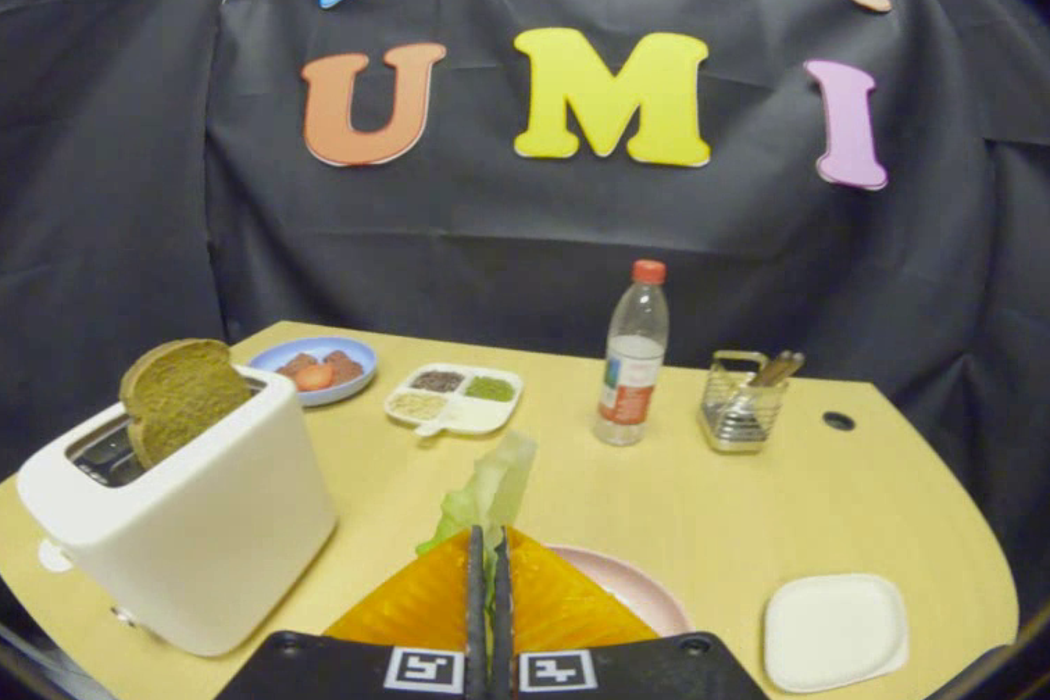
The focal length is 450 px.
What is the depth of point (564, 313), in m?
0.841
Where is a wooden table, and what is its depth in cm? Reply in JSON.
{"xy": [664, 495], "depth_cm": 40.6}
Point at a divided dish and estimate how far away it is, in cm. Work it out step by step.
Location: (454, 399)
Edges: (386, 400), (520, 400)
Apparent size = 520 − 386 = 134 px
Physical size ≈ 17.3 cm
Depth = focal length × physical size / apparent size = 450 × 17.3 / 134 = 58.1 cm
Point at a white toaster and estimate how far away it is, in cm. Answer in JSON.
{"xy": [190, 528], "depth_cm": 16.9}
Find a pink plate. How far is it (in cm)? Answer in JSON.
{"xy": [642, 588], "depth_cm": 26.1}
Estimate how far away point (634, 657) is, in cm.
6.0
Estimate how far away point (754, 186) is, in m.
0.693
